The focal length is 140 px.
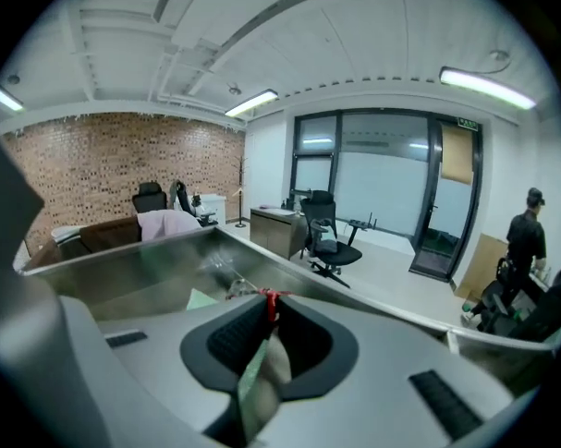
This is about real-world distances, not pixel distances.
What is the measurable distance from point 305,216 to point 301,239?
468mm

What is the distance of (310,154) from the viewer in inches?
108.36

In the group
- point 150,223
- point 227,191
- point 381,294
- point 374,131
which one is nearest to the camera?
point 150,223

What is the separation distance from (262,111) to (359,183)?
2722 millimetres

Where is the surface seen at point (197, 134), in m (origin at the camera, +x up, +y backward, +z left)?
(2.021, -2.523, 1.847)

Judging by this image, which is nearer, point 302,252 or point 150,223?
point 150,223

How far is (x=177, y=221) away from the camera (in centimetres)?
36.8

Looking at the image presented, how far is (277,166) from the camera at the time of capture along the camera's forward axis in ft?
9.939

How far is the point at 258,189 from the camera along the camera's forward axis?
349.4 cm

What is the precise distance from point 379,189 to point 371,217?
1.702 feet

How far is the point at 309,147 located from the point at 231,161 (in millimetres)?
1992

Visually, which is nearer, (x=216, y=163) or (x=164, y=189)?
(x=164, y=189)

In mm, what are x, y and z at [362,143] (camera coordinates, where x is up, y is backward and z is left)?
(1451, -2132, -1496)

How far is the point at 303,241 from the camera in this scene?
7.010ft

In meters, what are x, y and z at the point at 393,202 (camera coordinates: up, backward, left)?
(0.368, -2.050, -1.955)

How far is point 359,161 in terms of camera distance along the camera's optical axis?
223.8 cm

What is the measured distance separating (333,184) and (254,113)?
2595 millimetres

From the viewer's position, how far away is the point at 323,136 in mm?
2522

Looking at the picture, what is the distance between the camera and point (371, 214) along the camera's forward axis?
2179mm

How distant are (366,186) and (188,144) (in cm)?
370.3

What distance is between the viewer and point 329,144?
8.175ft

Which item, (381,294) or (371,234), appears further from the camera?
(371,234)

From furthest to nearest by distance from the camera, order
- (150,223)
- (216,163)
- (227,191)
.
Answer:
(227,191) > (216,163) > (150,223)
